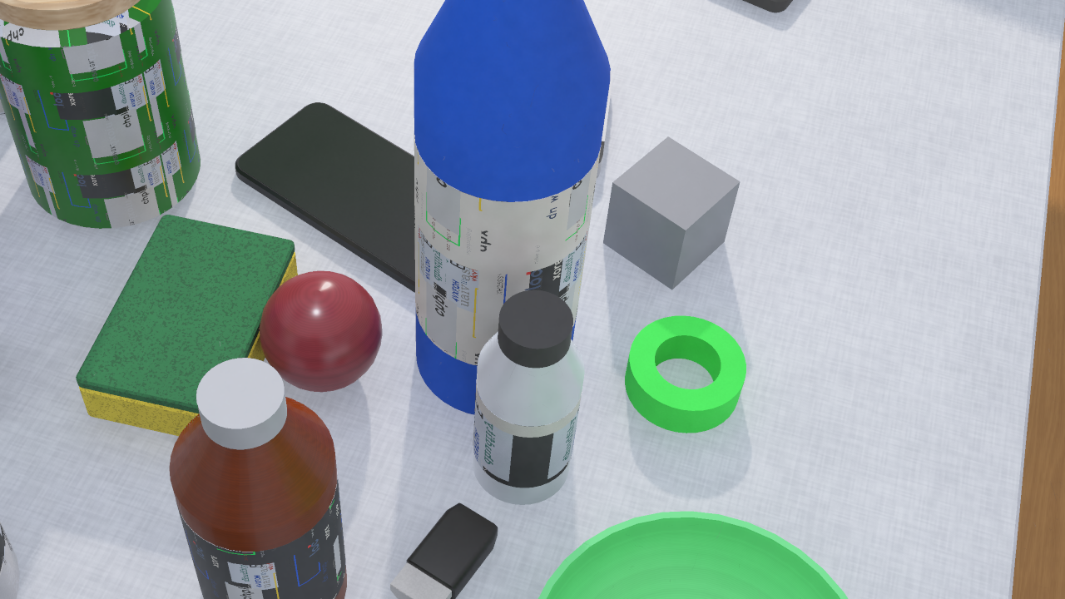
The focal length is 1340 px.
If I'm looking through this camera, how far away is the spot at pixel (175, 563)?
Options: 109.7 centimetres | 391.3 centimetres | 207.2 centimetres | 58.1 centimetres
Answer: 58.1 centimetres
Measure the spot at pixel (307, 291) to the phone seen at (340, 185), straight line.
Options: 12.2 centimetres | 25.8 centimetres | 54.4 centimetres
Answer: 12.2 centimetres
So how far is the spot at pixel (154, 126) from the bottle seen at (259, 490)?
Options: 48.8 centimetres | 25.1 centimetres
Answer: 25.1 centimetres
Length of the straight line joining the ball seen at (320, 331) and the spot at pixel (745, 532)?
Options: 37.4 centimetres | 20.6 centimetres | 67.9 centimetres
Answer: 20.6 centimetres
